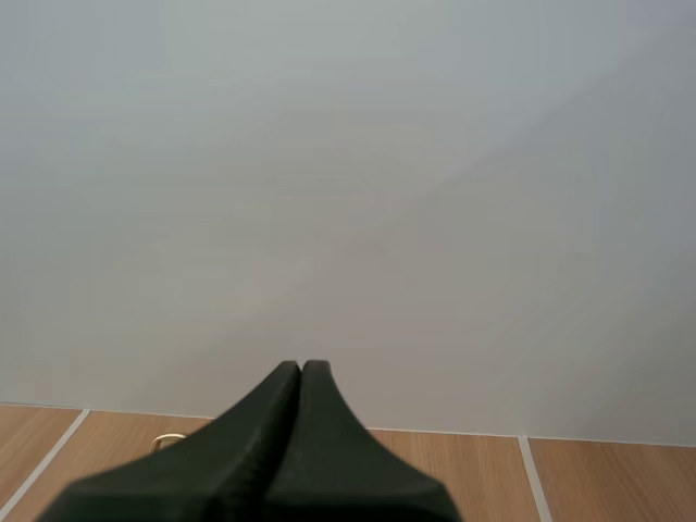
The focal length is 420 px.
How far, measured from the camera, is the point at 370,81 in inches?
13.20

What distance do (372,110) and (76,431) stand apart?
1.917 feet

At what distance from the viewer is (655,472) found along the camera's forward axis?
1.599ft

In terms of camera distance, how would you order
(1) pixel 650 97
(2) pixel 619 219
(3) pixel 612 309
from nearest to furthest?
(1) pixel 650 97
(2) pixel 619 219
(3) pixel 612 309

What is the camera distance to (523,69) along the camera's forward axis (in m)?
0.319

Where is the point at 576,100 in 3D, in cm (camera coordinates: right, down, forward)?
(17.7, -12.9, 32.6)

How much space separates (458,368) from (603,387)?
167mm

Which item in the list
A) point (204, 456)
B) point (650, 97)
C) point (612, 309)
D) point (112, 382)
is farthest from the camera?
point (112, 382)

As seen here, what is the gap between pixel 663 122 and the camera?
1.077 feet

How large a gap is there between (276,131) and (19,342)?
1.543 feet

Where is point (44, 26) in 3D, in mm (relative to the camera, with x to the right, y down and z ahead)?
(-249, -194, 340)

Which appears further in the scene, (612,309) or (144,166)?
(612,309)

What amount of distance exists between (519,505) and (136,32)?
1.941 ft

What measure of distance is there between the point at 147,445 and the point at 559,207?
22.46 inches

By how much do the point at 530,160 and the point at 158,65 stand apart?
1.052ft

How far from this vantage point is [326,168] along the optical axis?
37.8cm

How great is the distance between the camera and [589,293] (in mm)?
418

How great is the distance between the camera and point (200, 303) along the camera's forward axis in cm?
48.0

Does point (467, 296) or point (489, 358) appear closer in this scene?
point (467, 296)

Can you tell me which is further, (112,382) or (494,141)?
(112,382)

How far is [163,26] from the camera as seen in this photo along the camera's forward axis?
33.0 centimetres

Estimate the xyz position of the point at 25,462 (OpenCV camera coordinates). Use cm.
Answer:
(-41.9, 25.4, 53.9)

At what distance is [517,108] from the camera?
33.4 cm
